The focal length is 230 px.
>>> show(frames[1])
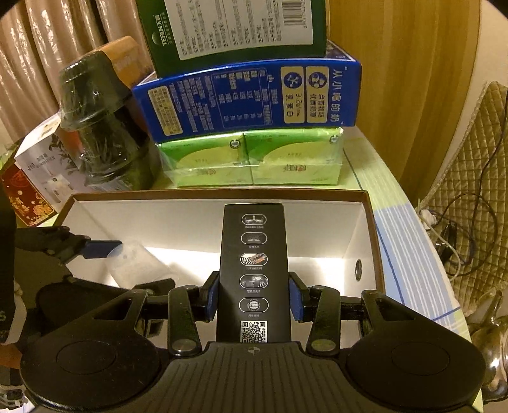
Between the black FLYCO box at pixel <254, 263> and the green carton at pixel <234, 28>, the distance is 235 mm.
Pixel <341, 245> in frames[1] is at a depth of 243 mm.
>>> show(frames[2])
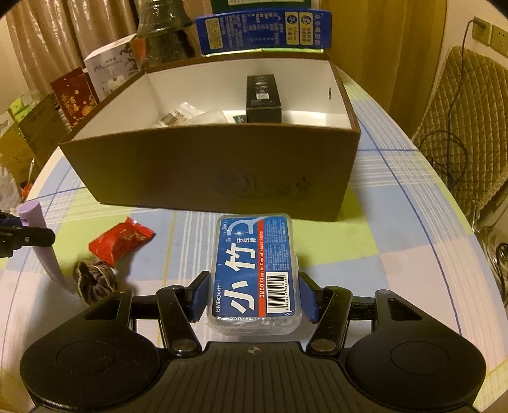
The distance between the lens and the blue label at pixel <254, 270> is 131 mm.
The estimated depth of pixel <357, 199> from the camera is 267 mm.
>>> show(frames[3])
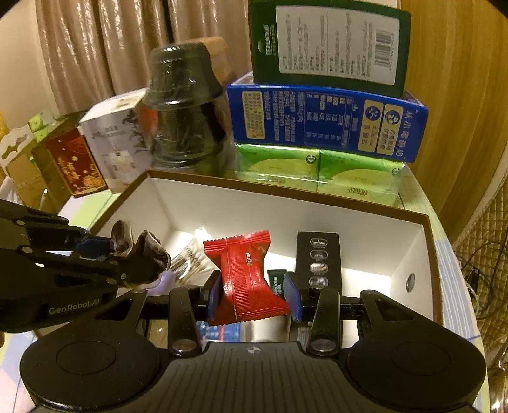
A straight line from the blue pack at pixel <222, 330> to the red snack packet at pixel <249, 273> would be 123 mm long.
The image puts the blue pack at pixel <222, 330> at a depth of 221 mm.
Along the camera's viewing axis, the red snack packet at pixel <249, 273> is 133 mm out.
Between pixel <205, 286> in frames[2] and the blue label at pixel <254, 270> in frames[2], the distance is 28 mm.
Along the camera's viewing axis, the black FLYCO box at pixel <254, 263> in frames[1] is 129 mm out.
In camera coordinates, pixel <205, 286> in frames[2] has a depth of 121 mm.
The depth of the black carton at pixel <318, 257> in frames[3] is 216 mm.
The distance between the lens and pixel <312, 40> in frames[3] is 218 mm.
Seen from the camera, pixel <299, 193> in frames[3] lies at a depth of 231 mm.
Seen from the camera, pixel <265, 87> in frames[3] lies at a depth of 275 mm.
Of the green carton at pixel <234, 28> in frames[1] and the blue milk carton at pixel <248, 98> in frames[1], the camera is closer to the green carton.
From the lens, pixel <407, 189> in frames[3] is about 392 mm away.
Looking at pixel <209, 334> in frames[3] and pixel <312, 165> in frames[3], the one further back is pixel <312, 165> in frames[3].
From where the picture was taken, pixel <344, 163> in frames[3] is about 317 mm away.
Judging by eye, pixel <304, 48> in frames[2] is 394 mm from the camera.
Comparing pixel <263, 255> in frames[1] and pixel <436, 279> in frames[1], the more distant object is pixel <436, 279> in frames[1].
